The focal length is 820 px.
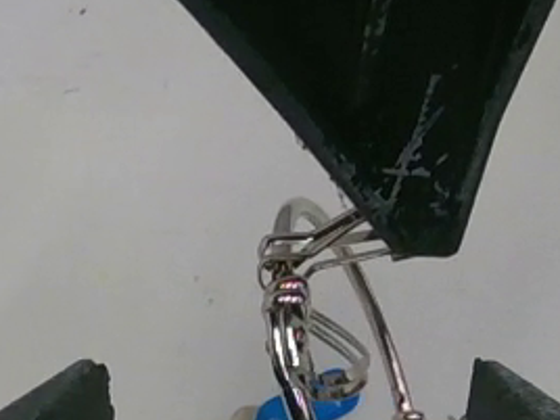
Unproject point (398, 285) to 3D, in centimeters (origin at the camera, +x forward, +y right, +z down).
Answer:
(37.3, 5.4, 3.5)

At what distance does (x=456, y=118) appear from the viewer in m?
0.134

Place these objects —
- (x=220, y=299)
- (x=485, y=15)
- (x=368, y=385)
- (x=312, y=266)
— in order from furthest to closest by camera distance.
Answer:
1. (x=220, y=299)
2. (x=368, y=385)
3. (x=312, y=266)
4. (x=485, y=15)

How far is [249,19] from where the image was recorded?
121 millimetres

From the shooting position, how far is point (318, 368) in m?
0.360

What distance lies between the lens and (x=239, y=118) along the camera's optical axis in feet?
1.529

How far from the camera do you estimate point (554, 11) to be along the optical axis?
436 millimetres

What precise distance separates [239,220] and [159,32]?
16.9 centimetres

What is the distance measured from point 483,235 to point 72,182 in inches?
9.48

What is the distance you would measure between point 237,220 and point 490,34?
30.6 cm

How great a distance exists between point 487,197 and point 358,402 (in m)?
0.115

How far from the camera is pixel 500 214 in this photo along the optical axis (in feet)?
1.238

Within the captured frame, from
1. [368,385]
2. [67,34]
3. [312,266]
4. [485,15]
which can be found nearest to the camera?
[485,15]

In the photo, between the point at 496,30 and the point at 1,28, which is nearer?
the point at 496,30

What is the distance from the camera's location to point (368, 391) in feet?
1.141

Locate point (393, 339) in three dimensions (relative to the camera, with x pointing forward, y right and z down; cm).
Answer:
(35.8, 5.0, 5.7)

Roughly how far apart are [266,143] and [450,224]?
30.8cm

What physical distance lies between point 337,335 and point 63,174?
0.701 feet

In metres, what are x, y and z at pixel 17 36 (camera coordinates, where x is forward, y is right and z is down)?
(0.582, -0.182, -0.120)

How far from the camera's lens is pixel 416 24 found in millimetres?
124

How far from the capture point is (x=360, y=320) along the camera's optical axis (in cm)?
36.9

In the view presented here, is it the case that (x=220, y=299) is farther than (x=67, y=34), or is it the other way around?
(x=67, y=34)

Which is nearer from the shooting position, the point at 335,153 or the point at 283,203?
the point at 335,153
